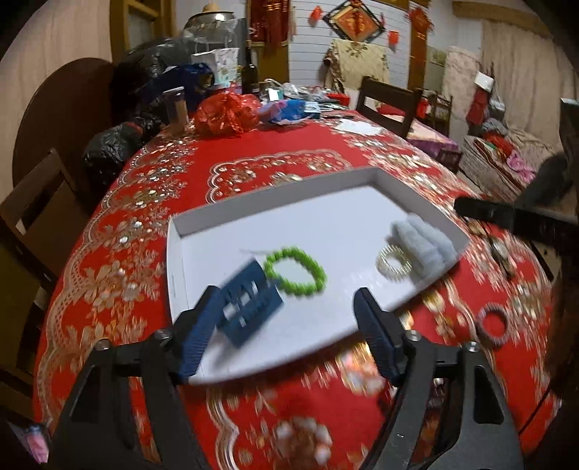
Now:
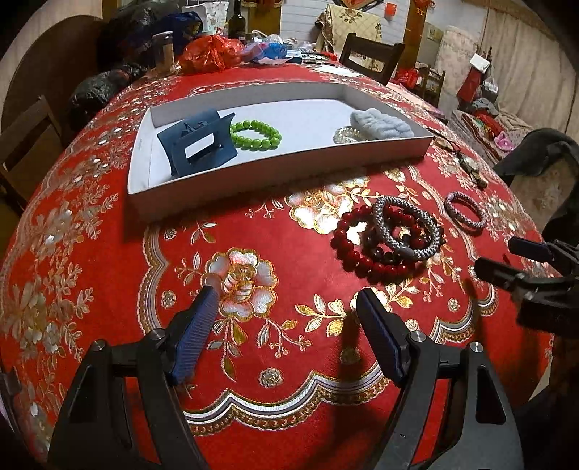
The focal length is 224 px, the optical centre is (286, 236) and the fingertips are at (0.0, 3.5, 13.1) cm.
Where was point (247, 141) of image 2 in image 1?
[292, 286]
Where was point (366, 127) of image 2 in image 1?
[410, 248]
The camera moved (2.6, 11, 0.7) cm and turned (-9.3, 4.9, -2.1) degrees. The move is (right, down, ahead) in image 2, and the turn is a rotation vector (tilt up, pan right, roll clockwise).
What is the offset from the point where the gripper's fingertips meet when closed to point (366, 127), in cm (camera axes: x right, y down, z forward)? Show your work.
In image 1: (410, 248)
Lens distortion: too large to triangulate
Depth ≈ 23.1 cm
Right of the camera ≈ 9.6 cm
Down from the camera ≈ -13.0 cm
Offset = (right, down, depth) - fingertips = (9.6, -13.0, 23.1) - (0.0, 3.5, 13.1) = (9.6, -16.5, 10.0) cm
Between the fingers? no
